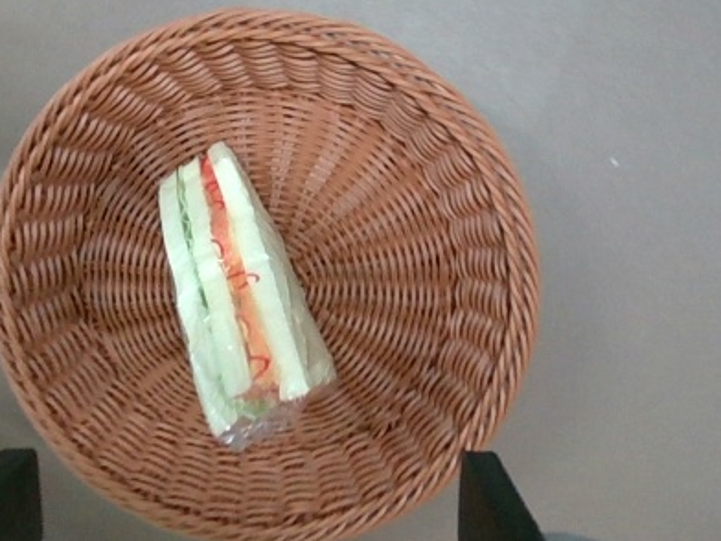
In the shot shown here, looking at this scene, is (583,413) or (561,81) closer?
(561,81)

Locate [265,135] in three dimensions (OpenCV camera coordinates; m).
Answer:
(-0.053, -0.076, 0.392)

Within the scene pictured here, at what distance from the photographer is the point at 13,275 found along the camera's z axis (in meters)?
0.373

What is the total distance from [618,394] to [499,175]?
0.580 feet

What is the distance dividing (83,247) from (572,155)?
0.946 feet

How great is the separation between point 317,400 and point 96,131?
0.200 meters

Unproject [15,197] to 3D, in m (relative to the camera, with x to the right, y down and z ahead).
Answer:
(-0.178, -0.037, 0.354)

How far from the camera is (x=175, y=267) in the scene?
35.2cm

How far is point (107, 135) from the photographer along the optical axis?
0.376m

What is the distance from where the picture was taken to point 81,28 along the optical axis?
0.388m

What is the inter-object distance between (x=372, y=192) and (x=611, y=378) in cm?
18.9

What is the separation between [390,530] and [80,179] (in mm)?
293

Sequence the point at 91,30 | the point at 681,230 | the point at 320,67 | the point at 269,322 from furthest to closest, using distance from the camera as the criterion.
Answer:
the point at 681,230, the point at 91,30, the point at 320,67, the point at 269,322

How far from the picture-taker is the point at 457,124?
35.0 cm

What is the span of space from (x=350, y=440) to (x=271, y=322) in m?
0.145

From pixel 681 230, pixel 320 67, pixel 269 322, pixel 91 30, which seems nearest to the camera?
pixel 269 322

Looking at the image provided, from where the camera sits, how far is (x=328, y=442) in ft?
1.443

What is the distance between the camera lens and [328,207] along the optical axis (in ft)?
1.310

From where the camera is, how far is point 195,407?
433 millimetres

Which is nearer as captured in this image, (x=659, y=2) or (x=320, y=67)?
(x=320, y=67)

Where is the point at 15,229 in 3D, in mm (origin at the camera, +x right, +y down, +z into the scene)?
(-183, -22, 365)

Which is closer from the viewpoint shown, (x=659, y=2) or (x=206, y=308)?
(x=206, y=308)

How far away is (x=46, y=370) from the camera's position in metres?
0.392
